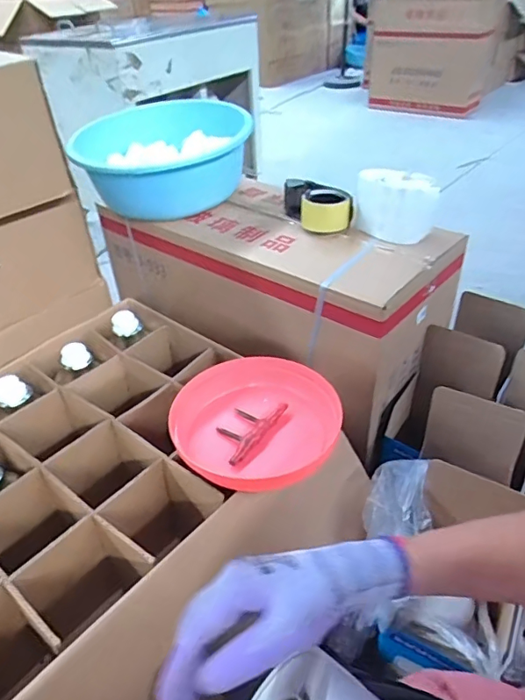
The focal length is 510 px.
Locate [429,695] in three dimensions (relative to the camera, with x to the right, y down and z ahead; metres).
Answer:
(0.153, 0.315, 0.465)

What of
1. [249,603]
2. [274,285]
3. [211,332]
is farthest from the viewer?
[211,332]

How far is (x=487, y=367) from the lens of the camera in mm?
868

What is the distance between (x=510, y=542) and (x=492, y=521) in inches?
0.79

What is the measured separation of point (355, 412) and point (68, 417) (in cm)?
49.8

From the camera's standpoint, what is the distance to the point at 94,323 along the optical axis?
2.982 ft

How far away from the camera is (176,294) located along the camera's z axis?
1.09 metres

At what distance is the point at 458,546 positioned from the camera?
0.38 meters

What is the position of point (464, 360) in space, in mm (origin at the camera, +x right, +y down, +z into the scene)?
(352, 19, 886)

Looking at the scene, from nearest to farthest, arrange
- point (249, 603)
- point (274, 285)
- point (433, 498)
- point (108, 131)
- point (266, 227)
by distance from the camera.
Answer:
point (249, 603)
point (433, 498)
point (274, 285)
point (266, 227)
point (108, 131)

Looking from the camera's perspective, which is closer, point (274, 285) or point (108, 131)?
point (274, 285)

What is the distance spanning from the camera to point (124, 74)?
176.1 cm

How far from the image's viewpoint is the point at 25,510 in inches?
26.83

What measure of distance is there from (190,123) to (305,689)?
1210 mm

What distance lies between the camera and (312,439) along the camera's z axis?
0.73 m

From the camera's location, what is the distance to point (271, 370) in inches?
30.82

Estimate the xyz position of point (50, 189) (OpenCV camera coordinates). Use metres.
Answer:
(-0.354, -0.269, 0.851)

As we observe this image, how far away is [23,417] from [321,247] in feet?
1.89

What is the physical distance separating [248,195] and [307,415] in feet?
1.82

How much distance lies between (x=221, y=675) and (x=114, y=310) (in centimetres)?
71.3

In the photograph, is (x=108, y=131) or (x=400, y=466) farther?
(x=108, y=131)

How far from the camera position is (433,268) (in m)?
0.84

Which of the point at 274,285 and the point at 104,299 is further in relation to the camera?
the point at 104,299
